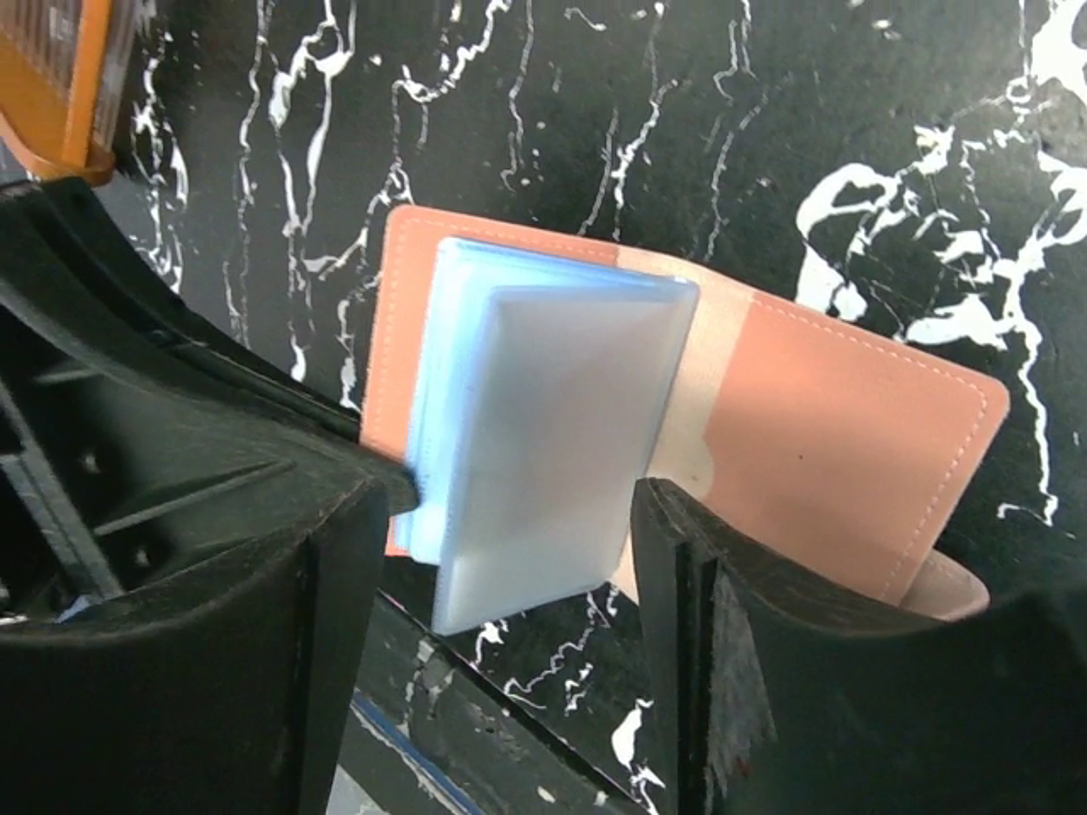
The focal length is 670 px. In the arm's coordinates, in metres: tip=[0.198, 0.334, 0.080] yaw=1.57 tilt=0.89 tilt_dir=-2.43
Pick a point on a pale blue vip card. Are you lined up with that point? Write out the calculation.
Pale blue vip card: pixel (549, 360)
Spot straight below the gripper: (555, 468)
Error right in the picture ≈ 0.002 m
Error up in the picture ≈ 0.027 m
Picture right, in the arm's axes = (cos(yaw), sin(yaw)) = (cos(1.57), sin(1.57)) = (0.001, 1.000)
Picture up, in the arm's axes = (-sin(yaw), cos(yaw)) = (-1.000, 0.001)
Move = error right × picture right + error up × picture up = 0.002 × (0.001, 1.000) + 0.027 × (-1.000, 0.001) = (-0.027, 0.002) m
Goal = tip + move = (0.198, 0.334) + (-0.027, 0.002) = (0.171, 0.336) m
Length of the move = √((-0.027)² + 0.002²) = 0.027 m
Lined up (within 0.02 m)? 0.027 ≥ 0.02, so no
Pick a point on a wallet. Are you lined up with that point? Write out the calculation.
Wallet: pixel (827, 437)
Spot straight below the gripper: (555, 468)
Error right in the picture ≈ 0.054 m
Error up in the picture ≈ 0.010 m
Picture right, in the arm's axes = (cos(yaw), sin(yaw)) = (cos(1.57), sin(1.57)) = (0.001, 1.000)
Picture up, in the arm's axes = (-sin(yaw), cos(yaw)) = (-1.000, 0.001)
Move = error right × picture right + error up × picture up = 0.054 × (0.001, 1.000) + 0.010 × (-1.000, 0.001) = (-0.010, 0.054) m
Goal = tip + move = (0.198, 0.334) + (-0.010, 0.054) = (0.188, 0.388) m
Length of the move = √((-0.010)² + 0.054²) = 0.055 m
Lined up (within 0.02 m)? 0.055 ≥ 0.02, so no
